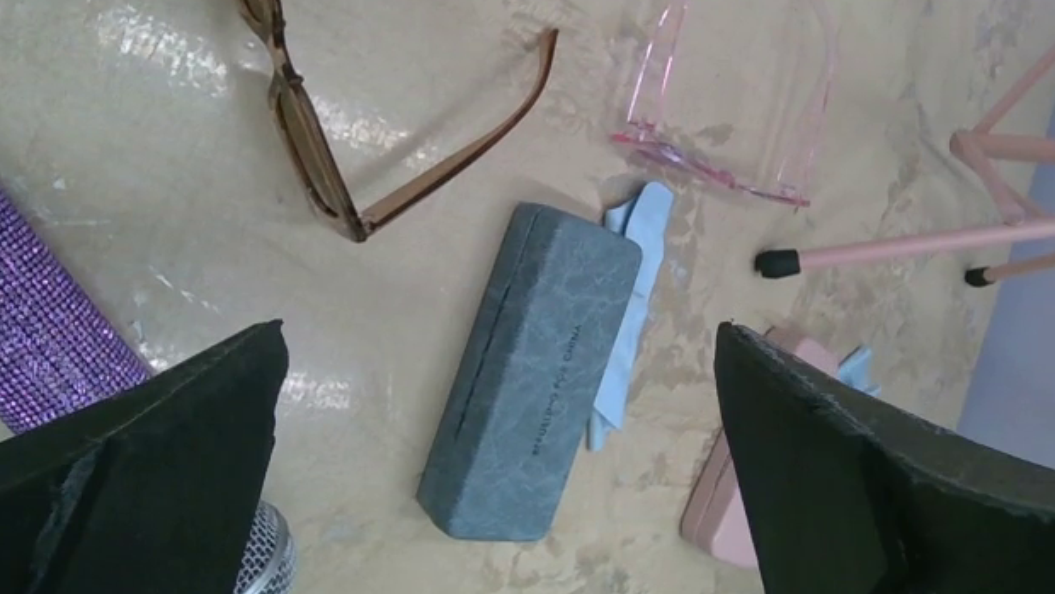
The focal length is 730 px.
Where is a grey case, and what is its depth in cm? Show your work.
Location: (565, 269)
Edges: (473, 538), (583, 220)
Apparent span = sqrt((583 - 473)^2 + (538 - 220)^2) = 336 px
Real span ≈ 15.7 cm
Depth = focal length * real span / apparent span = 730 * 15.7 / 336 = 34.1 cm
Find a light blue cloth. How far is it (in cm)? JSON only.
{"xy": [640, 218], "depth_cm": 40.8}
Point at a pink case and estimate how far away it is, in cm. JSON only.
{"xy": [715, 519], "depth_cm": 50.3}
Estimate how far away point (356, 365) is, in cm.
32.5
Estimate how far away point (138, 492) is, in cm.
9.0
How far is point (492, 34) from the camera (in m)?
0.341
